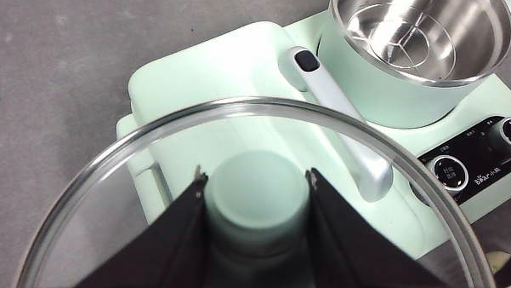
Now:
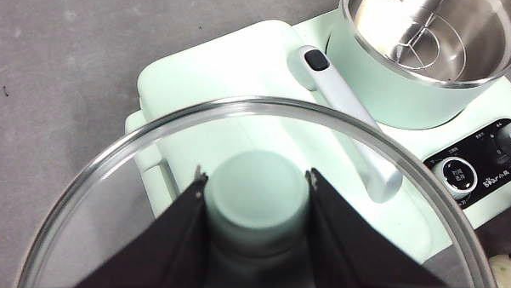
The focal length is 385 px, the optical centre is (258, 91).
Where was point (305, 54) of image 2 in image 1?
[296, 55]
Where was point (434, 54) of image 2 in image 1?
[424, 54]
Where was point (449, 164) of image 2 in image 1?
[440, 163]
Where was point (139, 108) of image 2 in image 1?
[130, 112]
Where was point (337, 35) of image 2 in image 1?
[328, 35]
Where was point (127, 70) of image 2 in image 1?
[119, 73]
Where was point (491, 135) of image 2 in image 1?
[482, 133]
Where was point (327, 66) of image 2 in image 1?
[318, 66]
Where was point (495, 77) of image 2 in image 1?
[485, 75]
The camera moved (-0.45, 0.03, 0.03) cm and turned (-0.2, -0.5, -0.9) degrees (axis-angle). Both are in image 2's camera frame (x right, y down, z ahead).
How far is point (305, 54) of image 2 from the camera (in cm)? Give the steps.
Same point in image 1: (296, 55)
Lens distortion: small
With the camera's turn undone = (296, 55) rotated by (0.2, 0.5, 0.9) degrees = (300, 54)
Parallax in x = 300 − 305 = -5 px, too small to triangulate
Estimated depth ≈ 32.7 cm
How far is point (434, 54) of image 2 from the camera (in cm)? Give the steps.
Same point in image 1: (424, 54)
Lens distortion: small
With the camera's turn undone = (424, 54) rotated by (0.2, 0.5, 0.9) degrees = (429, 55)
Parallax in x = 429 − 434 = -5 px, too small to triangulate
Estimated depth ≈ 39.0 cm
